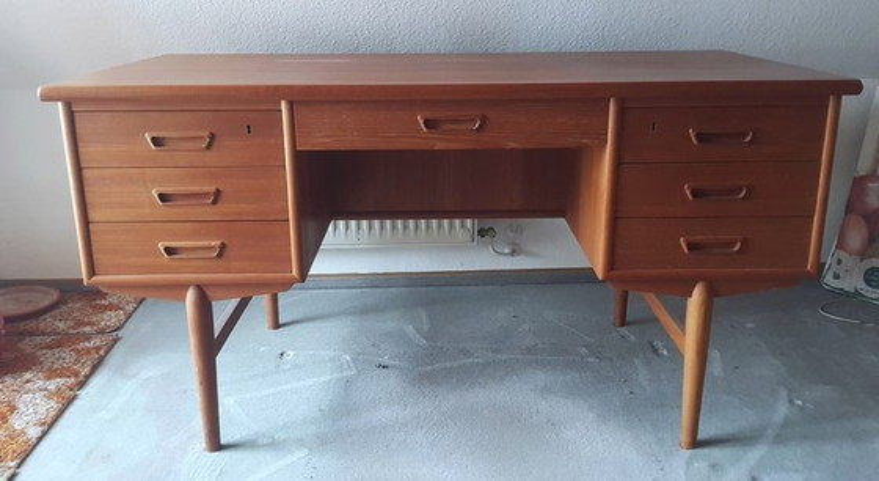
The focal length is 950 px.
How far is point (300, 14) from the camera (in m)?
2.25
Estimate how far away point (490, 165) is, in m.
2.27
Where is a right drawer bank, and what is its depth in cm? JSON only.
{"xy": [718, 187], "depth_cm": 176.2}
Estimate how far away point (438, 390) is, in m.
2.15
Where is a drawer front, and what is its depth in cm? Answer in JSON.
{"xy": [448, 126], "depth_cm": 172.4}
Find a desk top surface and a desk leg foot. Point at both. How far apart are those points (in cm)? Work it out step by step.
Desk top surface: at (448, 77), depth ≈ 176.7 cm
Desk leg foot: at (696, 360), depth ≈ 187.3 cm
Gap across the image ≈ 72.8 cm
Depth gap = 187.3 - 176.7 = 10.6 cm
Straight-line distance = √(gap across the image² + depth gap²) = √(72.8² + 10.6²) = 73.6 cm
